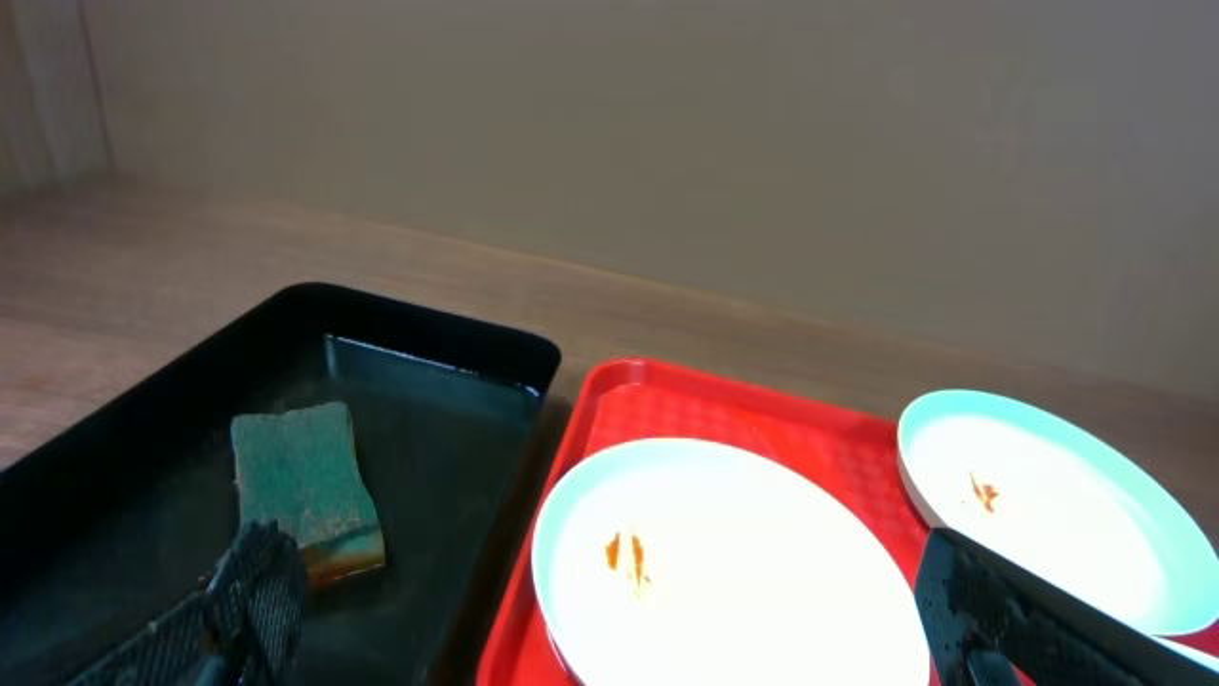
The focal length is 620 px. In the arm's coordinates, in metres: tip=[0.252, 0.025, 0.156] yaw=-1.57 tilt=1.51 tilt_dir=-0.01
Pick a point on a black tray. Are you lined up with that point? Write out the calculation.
Black tray: pixel (120, 494)
Where the gripper would land, going straight down: below the image
Offset right in the image ≈ -0.197 m
Offset up in the image ≈ 0.143 m
Image right, in the arm's axes = (cos(yaw), sin(yaw)) = (cos(-1.57), sin(-1.57)) = (0.001, -1.000)
Image up, in the arm's axes = (-sin(yaw), cos(yaw)) = (1.000, 0.001)
Move = offset right · image right + offset up · image up = -0.197 · (0.001, -1.000) + 0.143 · (1.000, 0.001) = (0.143, 0.197) m
Target = tip + move = (0.252, 0.025) + (0.143, 0.197) = (0.395, 0.222) m
Length of the move = √(0.143² + 0.197²) = 0.243 m
Lined up (within 0.02 m)? 0.243 ≥ 0.02, so no
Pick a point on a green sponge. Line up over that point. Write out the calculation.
Green sponge: pixel (301, 488)
Where the gripper would land, going straight down: below the image
Offset right in the image ≈ -0.112 m
Offset up in the image ≈ 0.137 m
Image right, in the arm's axes = (cos(yaw), sin(yaw)) = (cos(-1.57), sin(-1.57)) = (0.001, -1.000)
Image up, in the arm's axes = (-sin(yaw), cos(yaw)) = (1.000, 0.001)
Move = offset right · image right + offset up · image up = -0.112 · (0.001, -1.000) + 0.137 · (1.000, 0.001) = (0.137, 0.112) m
Target = tip + move = (0.252, 0.025) + (0.137, 0.112) = (0.389, 0.137) m
Length of the move = √(0.137² + 0.112²) = 0.177 m
Lined up before the move (within 0.02 m)? 0.177 ≥ 0.02, so no
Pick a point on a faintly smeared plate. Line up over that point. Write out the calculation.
Faintly smeared plate: pixel (764, 601)
Where the gripper would land, going straight down: below the image
Offset right in the image ≈ 0.109 m
Offset up in the image ≈ 0.134 m
Image right, in the arm's axes = (cos(yaw), sin(yaw)) = (cos(-1.57), sin(-1.57)) = (0.001, -1.000)
Image up, in the arm's axes = (-sin(yaw), cos(yaw)) = (1.000, 0.001)
Move = offset right · image right + offset up · image up = 0.109 · (0.001, -1.000) + 0.134 · (1.000, 0.001) = (0.134, -0.109) m
Target = tip + move = (0.252, 0.025) + (0.134, -0.109) = (0.386, -0.084) m
Length of the move = √(0.134² + (-0.109)²) = 0.173 m
Lined up before the move (within 0.02 m)? 0.173 ≥ 0.02, so no
